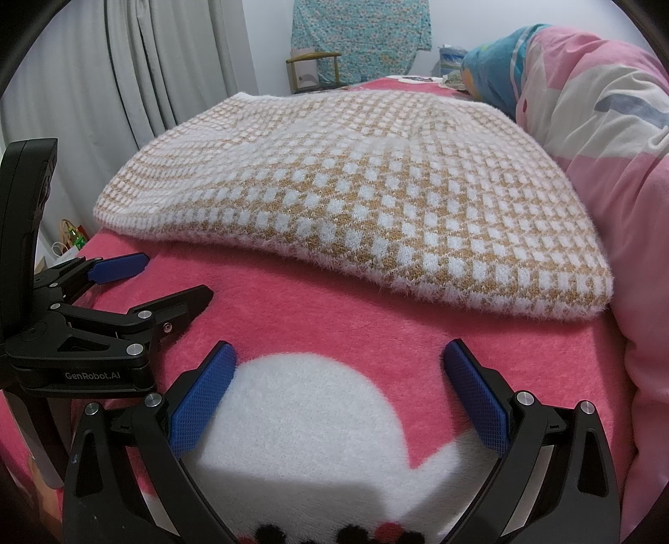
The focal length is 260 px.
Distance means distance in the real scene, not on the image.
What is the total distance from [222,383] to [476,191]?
0.165 m

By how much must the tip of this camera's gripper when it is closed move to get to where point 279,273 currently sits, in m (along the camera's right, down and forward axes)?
(-0.033, -0.040, 0.003)

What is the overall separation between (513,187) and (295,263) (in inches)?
5.80

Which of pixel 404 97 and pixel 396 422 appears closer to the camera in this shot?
pixel 396 422

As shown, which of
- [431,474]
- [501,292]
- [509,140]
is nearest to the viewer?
[431,474]

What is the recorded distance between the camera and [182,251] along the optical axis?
6.24 inches

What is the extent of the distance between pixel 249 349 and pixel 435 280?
0.294ft

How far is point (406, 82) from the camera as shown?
648 mm

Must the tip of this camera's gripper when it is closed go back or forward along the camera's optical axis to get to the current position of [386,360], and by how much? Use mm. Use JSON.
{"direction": "back", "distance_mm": 27}

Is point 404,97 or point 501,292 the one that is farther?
point 404,97

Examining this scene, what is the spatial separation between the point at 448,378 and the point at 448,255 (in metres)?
0.054

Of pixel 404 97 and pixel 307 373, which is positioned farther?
pixel 404 97

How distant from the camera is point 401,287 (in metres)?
0.110

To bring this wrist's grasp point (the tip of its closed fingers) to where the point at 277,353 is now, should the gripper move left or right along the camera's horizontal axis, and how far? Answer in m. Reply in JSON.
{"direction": "left", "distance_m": 0.029}

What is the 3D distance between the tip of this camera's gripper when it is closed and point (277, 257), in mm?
61

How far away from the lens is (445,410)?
0.284ft

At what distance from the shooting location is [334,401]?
91 millimetres

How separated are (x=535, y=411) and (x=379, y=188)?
0.118 metres

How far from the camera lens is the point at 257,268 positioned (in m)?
0.136

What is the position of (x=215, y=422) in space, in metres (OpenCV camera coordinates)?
(-0.052, 0.059, 0.085)

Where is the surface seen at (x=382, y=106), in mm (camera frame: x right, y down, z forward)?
(42, -173, 207)

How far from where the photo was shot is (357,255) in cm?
11.1

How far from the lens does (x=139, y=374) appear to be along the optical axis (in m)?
0.070

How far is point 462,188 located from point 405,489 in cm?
15.0

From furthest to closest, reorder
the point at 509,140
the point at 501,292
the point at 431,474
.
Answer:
the point at 509,140 → the point at 501,292 → the point at 431,474

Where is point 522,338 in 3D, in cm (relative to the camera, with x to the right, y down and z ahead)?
(8.9, 2.8, 9.7)

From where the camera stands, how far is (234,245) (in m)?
0.138
